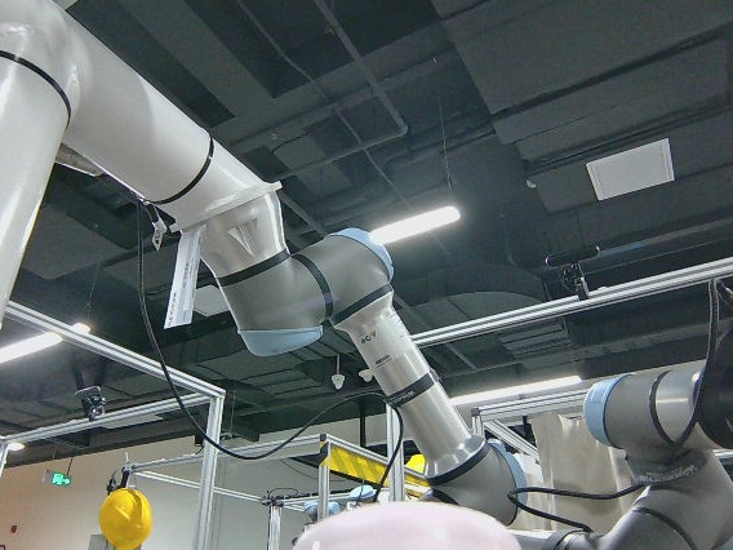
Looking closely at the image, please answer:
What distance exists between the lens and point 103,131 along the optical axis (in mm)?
661

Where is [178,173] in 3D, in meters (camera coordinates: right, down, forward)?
(-0.235, -0.127, 0.741)

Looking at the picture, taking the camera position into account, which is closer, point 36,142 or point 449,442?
point 36,142

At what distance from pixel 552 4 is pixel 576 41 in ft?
0.93

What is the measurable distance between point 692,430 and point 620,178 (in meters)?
4.07

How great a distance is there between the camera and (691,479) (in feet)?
2.14

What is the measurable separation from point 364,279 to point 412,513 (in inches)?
29.11

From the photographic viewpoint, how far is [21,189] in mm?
529

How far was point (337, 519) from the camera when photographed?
7.77 inches

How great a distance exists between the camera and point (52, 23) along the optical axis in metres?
0.60

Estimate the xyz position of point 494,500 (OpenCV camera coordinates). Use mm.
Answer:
(194, 340, 908)

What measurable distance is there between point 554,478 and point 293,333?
1348 millimetres

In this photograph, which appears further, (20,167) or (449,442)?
(449,442)

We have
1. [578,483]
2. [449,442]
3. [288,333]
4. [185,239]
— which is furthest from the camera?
[578,483]

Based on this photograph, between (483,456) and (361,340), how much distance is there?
257mm

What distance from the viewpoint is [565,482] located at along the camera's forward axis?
1.85 meters

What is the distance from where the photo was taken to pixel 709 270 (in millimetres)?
1293

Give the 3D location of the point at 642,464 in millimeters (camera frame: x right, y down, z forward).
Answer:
(312, 214, 684)

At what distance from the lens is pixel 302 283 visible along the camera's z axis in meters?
0.86

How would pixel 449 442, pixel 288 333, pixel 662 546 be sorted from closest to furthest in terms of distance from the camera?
pixel 662 546 → pixel 288 333 → pixel 449 442

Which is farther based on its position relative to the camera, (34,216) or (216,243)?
(216,243)

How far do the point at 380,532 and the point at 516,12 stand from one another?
2.98 meters

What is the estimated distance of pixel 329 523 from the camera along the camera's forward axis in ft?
0.65
